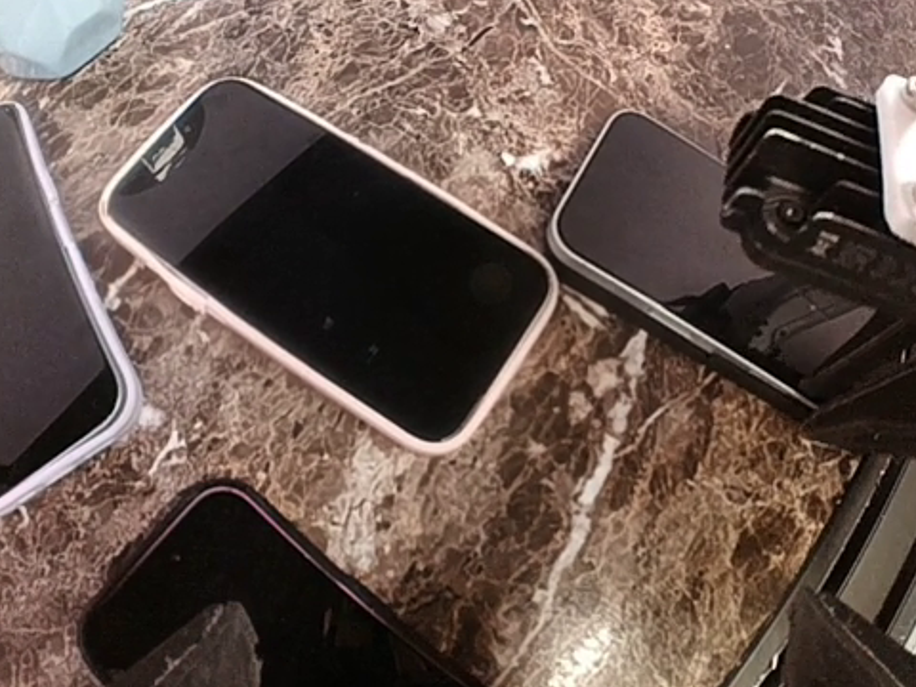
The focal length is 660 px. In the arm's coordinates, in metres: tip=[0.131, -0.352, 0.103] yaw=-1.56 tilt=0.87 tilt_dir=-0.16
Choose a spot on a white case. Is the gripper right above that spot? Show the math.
White case: pixel (117, 424)
Spot straight below the gripper: (458, 616)
Gap right in the picture ≈ -0.104 m
Gap up in the picture ≈ 0.048 m
Picture right, in the arm's axes = (cos(yaw), sin(yaw)) = (cos(-1.56), sin(-1.56)) = (0.011, -1.000)
Picture up, in the arm's axes = (-sin(yaw), cos(yaw)) = (1.000, 0.011)
Move = gap right * picture right + gap up * picture up = -0.104 * (0.011, -1.000) + 0.048 * (1.000, 0.011) = (0.047, 0.105) m
Goal = tip + move = (0.131, -0.352) + (0.047, 0.105) = (0.178, -0.247) m
Length of the move = sqrt(0.047^2 + 0.105^2) = 0.115 m
Lined up (within 0.02 m)? 0.115 >= 0.02, so no
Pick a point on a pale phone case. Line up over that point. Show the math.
Pale phone case: pixel (189, 294)
Spot straight below the gripper: (458, 616)
Gap right in the picture ≈ -0.088 m
Gap up in the picture ≈ 0.091 m
Picture right, in the arm's axes = (cos(yaw), sin(yaw)) = (cos(-1.56), sin(-1.56)) = (0.011, -1.000)
Picture up, in the arm's axes = (-sin(yaw), cos(yaw)) = (1.000, 0.011)
Move = gap right * picture right + gap up * picture up = -0.088 * (0.011, -1.000) + 0.091 * (1.000, 0.011) = (0.090, 0.089) m
Goal = tip + move = (0.131, -0.352) + (0.090, 0.089) = (0.221, -0.263) m
Length of the move = sqrt(0.090^2 + 0.089^2) = 0.127 m
Already lined up (within 0.02 m)? 0.127 >= 0.02, so no
